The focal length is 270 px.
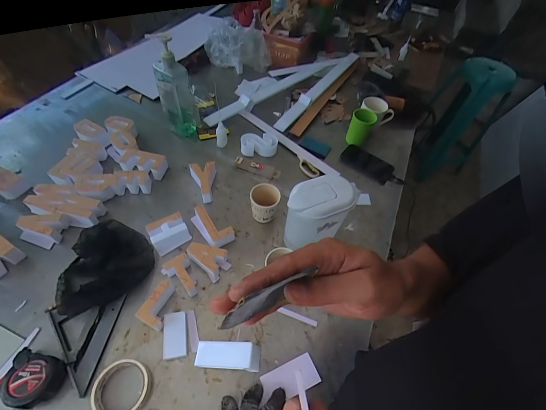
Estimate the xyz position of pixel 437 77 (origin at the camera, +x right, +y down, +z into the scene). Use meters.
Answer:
(0.712, -0.550, 1.185)

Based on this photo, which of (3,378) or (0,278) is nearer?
(3,378)

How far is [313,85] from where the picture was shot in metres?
1.05

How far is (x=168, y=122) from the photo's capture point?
927 millimetres

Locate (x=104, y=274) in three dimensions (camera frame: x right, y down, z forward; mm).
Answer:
(-367, 151, 597)

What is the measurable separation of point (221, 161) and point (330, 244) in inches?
26.93

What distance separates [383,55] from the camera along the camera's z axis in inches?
47.83

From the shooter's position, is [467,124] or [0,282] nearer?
[0,282]

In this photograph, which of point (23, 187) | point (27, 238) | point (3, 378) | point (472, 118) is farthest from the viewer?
point (472, 118)

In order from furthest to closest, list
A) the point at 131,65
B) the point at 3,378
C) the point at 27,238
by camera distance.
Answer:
the point at 131,65 > the point at 27,238 > the point at 3,378

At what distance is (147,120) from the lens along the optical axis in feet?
3.19

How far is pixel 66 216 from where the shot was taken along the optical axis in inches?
26.29

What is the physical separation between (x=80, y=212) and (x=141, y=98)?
58.3cm

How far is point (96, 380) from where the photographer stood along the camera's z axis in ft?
1.57

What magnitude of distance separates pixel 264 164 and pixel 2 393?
71.4 cm

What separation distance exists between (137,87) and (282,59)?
22.98 inches

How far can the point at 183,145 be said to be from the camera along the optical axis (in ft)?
2.91

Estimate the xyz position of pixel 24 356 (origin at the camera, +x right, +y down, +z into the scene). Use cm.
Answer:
(-44.2, 27.0, 48.7)

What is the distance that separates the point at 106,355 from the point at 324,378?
42.2cm

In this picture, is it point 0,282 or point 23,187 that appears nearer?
point 0,282

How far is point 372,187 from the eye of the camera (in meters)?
0.85

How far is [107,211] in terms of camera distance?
724 millimetres

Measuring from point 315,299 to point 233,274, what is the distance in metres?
0.48
